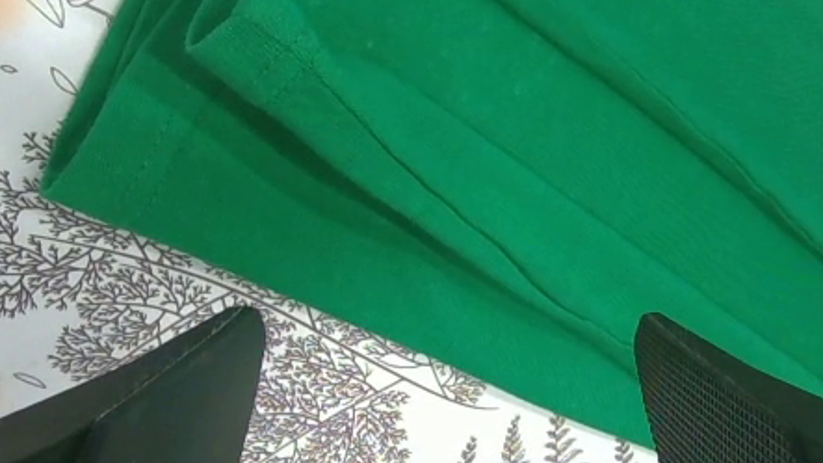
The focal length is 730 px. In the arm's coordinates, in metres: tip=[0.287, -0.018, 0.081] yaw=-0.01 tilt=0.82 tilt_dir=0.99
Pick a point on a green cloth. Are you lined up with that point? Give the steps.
Green cloth: pixel (498, 71)
Spot straight below the gripper: (333, 261)
Error right in the picture ≈ 0.052 m
Error up in the picture ≈ 0.052 m
Picture right, in the arm's axes = (cos(yaw), sin(yaw)) = (cos(-0.01), sin(-0.01)) = (1.000, -0.010)
Picture up, in the arm's axes = (-sin(yaw), cos(yaw)) = (0.010, 1.000)
Move = error right * picture right + error up * picture up = 0.052 * (1.000, -0.010) + 0.052 * (0.010, 1.000) = (0.053, 0.051) m
Goal = tip + move = (0.287, -0.018) + (0.053, 0.051) = (0.340, 0.033) m
Length of the move = sqrt(0.053^2 + 0.051^2) = 0.074 m
Lined up (within 0.02 m)? 0.074 >= 0.02, so no
